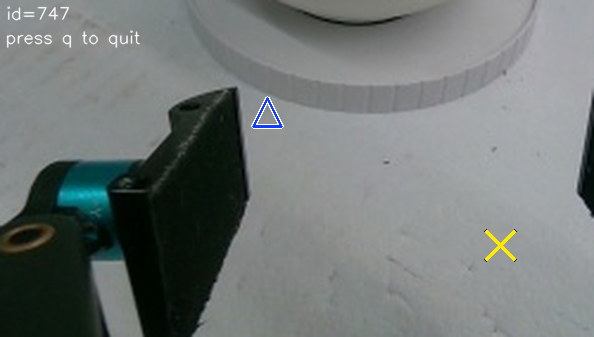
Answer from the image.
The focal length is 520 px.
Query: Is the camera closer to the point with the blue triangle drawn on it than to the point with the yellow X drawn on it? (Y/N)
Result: N
